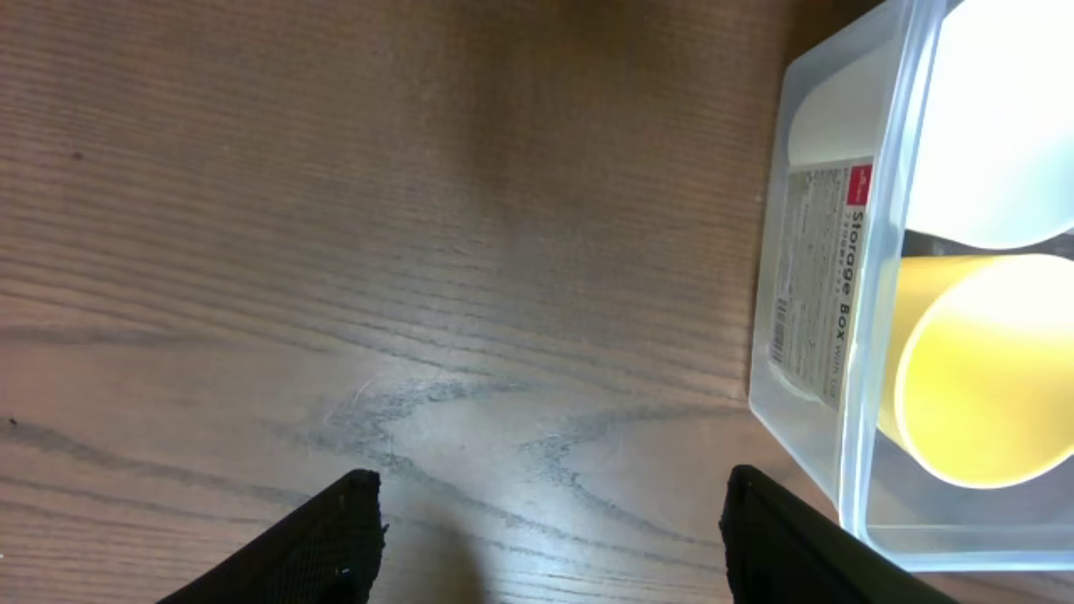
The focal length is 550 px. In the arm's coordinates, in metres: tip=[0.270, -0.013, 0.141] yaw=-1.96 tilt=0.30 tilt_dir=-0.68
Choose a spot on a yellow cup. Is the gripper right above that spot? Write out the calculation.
Yellow cup: pixel (979, 383)
Going straight down, the gripper lands at: (509, 320)
Error right in the picture ≈ 0.171 m
Error up in the picture ≈ -0.012 m
Picture right, in the arm's axes = (cos(yaw), sin(yaw)) = (cos(-1.96), sin(-1.96)) = (-0.379, -0.925)
Picture up, in the arm's axes = (-sin(yaw), cos(yaw)) = (0.925, -0.379)
Move = error right × picture right + error up × picture up = 0.171 × (-0.379, -0.925) + (-0.012) × (0.925, -0.379) = (-0.076, -0.154) m
New position = tip + move = (0.270, -0.013) + (-0.076, -0.154) = (0.194, -0.167) m
Length of the move = √((-0.076)² + (-0.154)²) = 0.172 m
Lined up (within 0.02 m)? 0.172 ≥ 0.02, so no
